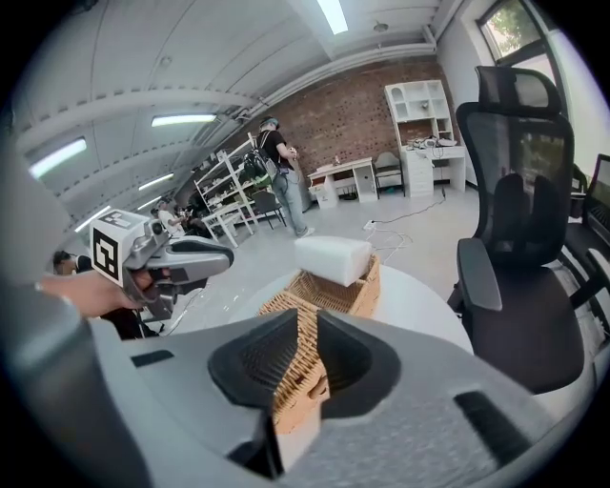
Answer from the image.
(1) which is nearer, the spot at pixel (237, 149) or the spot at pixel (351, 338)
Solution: spot at pixel (351, 338)
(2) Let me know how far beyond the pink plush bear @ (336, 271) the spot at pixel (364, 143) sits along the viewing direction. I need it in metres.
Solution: no pink plush bear in this image
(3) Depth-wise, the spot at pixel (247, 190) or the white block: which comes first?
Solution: white block
